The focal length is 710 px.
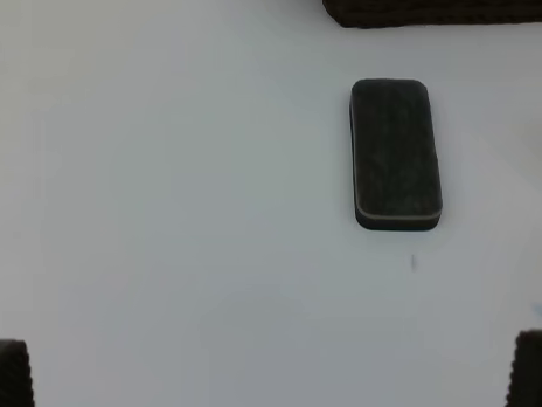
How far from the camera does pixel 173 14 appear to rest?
0.531 m

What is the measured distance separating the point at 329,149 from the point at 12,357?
1.194ft

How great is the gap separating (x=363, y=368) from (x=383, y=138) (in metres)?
0.146

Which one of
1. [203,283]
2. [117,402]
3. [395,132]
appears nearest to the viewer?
[117,402]

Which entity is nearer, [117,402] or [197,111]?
[117,402]

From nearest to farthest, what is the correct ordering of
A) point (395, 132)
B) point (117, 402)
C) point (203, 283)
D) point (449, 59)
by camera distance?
1. point (117, 402)
2. point (203, 283)
3. point (395, 132)
4. point (449, 59)

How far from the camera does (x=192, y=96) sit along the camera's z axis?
487 millimetres

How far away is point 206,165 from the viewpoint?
455 mm

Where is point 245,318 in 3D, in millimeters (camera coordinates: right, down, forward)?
(-14, 64, 397)

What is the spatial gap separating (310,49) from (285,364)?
0.773 feet

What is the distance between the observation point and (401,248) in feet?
1.381

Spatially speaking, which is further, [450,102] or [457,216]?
[450,102]

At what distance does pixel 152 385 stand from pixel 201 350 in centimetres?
3.1

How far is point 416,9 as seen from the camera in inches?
19.76

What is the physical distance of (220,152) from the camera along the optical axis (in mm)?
461

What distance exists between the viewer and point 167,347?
1.274ft

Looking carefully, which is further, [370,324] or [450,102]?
[450,102]

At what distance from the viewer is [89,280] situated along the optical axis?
41.1 cm

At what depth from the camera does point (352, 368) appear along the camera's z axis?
0.382 m

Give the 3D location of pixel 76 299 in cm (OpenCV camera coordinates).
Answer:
(-11.1, 5.5, 40.4)

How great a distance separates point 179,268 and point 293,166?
0.100 metres

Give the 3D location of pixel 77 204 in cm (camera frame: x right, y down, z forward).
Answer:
(-12.1, 0.0, 44.0)

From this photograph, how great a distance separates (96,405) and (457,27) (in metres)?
0.358
